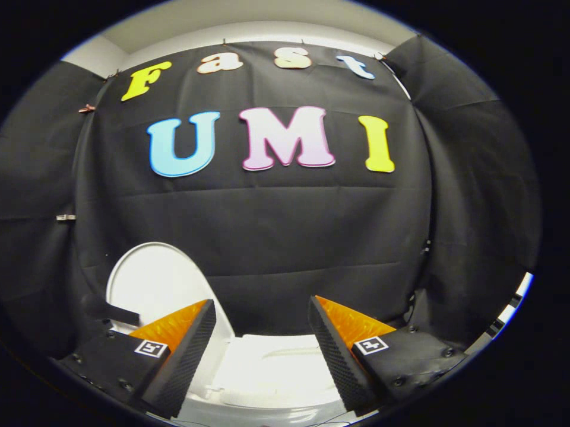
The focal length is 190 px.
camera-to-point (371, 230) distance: 762 mm
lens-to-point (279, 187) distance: 709 mm
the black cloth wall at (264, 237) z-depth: 705 mm
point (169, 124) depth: 640 mm
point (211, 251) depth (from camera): 679 mm
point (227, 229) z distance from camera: 687 mm
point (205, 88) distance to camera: 659 mm
